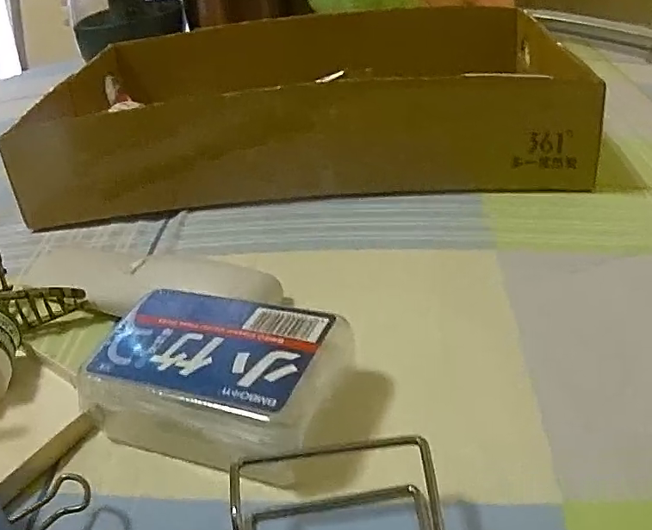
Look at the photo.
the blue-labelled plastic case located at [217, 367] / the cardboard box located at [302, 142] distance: 16.8 cm
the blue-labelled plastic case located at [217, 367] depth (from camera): 19.7 cm
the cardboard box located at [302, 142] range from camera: 33.4 cm
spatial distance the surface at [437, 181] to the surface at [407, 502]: 20.1 cm
